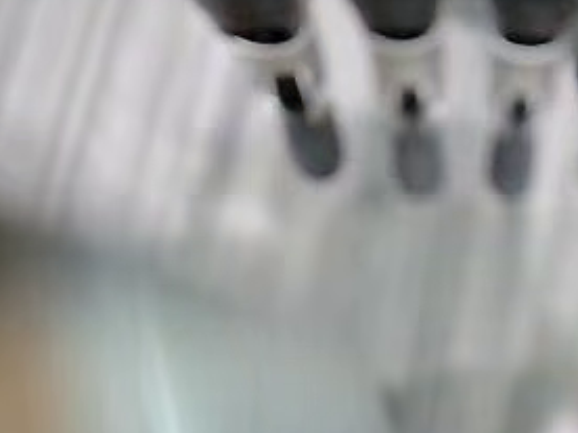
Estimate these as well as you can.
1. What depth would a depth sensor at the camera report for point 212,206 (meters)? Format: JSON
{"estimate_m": 0.516}
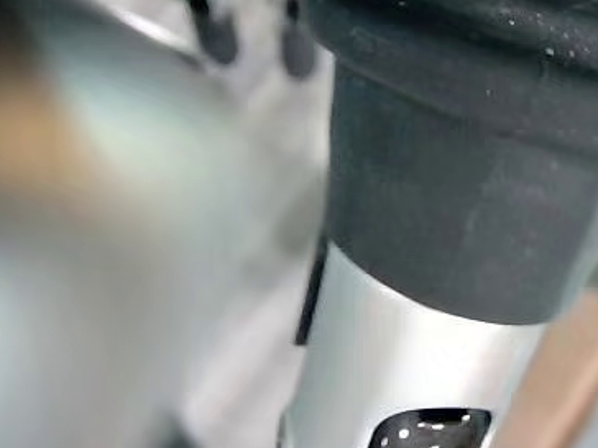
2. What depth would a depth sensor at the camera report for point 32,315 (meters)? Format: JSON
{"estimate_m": 0.106}
